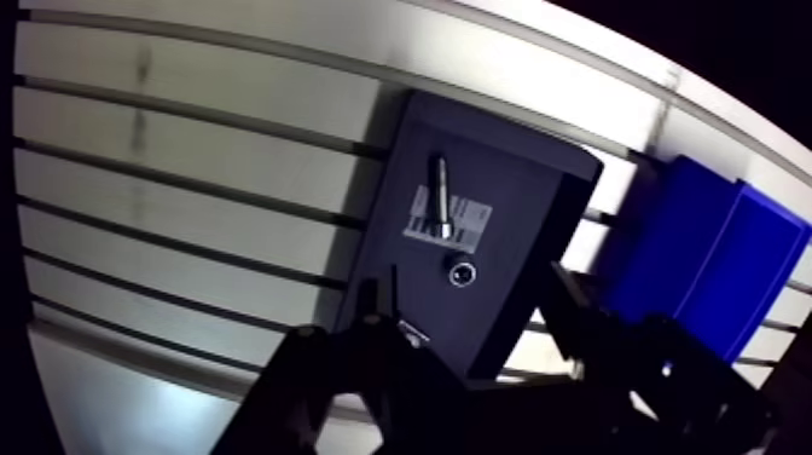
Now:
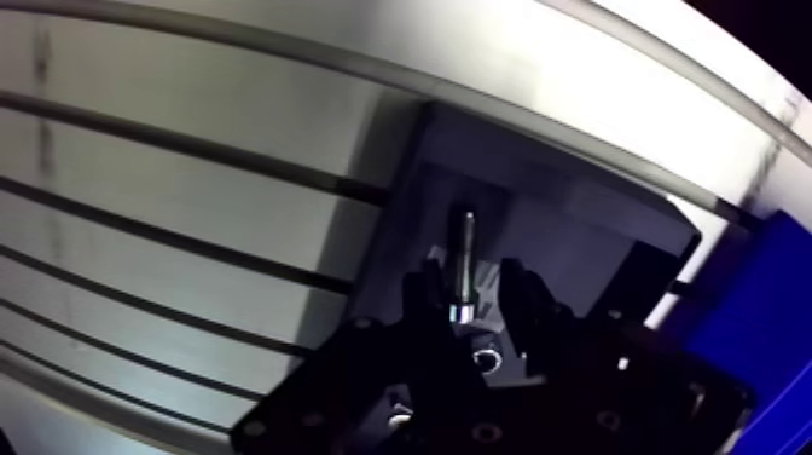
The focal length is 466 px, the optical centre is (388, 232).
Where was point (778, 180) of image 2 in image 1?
[673, 132]
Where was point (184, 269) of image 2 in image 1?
[242, 218]
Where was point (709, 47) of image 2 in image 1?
[598, 40]
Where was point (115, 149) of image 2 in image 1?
[197, 129]
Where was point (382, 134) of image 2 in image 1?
[383, 112]
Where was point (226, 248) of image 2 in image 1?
[275, 201]
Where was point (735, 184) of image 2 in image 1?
[638, 137]
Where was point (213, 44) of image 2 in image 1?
[272, 57]
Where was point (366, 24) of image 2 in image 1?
[370, 43]
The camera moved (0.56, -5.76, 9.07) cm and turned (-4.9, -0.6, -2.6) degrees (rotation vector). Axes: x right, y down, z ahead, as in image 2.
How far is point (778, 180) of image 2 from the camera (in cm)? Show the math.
In image 1: (673, 132)
Lens distortion: too large to triangulate
Estimated depth ≈ 17.7 cm
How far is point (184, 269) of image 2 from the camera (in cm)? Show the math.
In image 1: (242, 218)
Lens distortion: too large to triangulate
Estimated depth ≈ 21.2 cm
